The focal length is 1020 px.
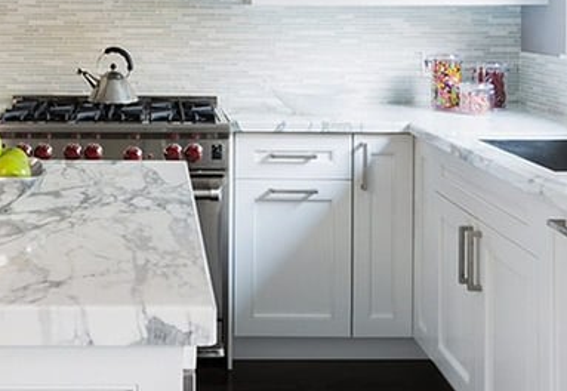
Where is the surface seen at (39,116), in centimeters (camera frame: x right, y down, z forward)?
(-92, -30, 377)

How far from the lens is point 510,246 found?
2.74 meters

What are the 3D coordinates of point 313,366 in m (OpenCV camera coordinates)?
(0.11, 0.64, 3.90)

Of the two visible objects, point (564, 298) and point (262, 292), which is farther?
point (262, 292)

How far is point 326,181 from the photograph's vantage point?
3788 mm

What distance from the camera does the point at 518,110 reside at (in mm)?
4258

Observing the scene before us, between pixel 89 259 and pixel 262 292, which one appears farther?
pixel 262 292

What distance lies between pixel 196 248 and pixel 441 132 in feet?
6.59

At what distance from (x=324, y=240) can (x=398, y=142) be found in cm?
45

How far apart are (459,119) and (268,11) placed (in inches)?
38.7

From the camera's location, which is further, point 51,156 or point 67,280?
point 51,156

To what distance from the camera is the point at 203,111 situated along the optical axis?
385 centimetres

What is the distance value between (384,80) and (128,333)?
129 inches

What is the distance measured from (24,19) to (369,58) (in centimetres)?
148

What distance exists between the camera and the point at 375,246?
3844 millimetres

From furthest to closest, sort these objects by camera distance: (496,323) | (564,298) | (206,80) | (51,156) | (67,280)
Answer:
(206,80) > (51,156) > (496,323) > (564,298) > (67,280)

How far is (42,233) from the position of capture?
1.65 m

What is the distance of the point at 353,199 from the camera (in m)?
3.81

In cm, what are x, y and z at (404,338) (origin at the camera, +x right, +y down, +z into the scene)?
(45, 54, 394)

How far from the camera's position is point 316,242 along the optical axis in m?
3.82

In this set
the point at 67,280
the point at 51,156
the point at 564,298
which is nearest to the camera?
the point at 67,280

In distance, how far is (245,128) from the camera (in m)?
3.68

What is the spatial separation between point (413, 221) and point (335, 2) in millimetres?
909
